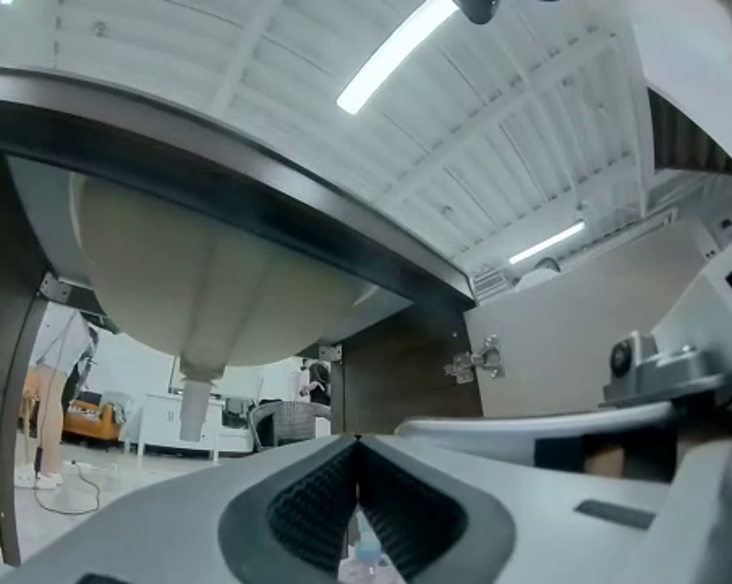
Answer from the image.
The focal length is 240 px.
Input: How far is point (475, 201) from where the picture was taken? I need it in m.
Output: 2.93
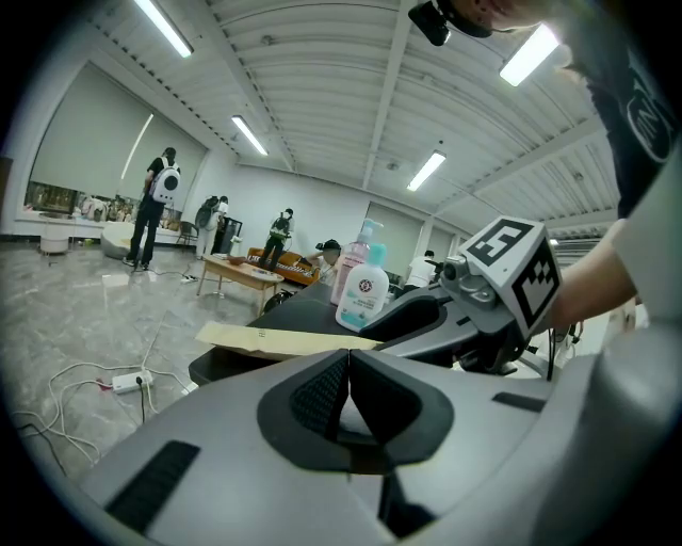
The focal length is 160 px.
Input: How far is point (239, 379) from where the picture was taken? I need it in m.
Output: 0.06
